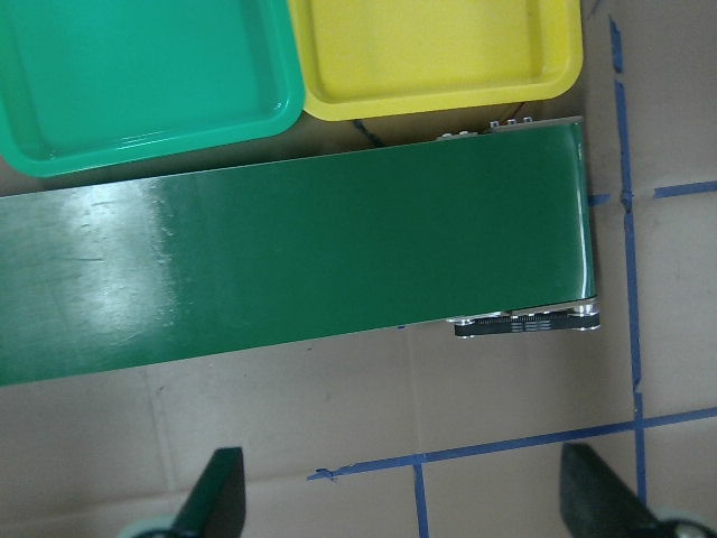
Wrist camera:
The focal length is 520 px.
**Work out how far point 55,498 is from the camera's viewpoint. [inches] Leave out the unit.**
19.8

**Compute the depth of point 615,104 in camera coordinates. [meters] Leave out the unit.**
0.502

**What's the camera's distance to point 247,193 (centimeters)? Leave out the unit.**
41.3

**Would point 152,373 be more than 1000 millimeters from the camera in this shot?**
no

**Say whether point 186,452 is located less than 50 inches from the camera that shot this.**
yes

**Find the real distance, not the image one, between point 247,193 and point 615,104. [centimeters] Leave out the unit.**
36.2

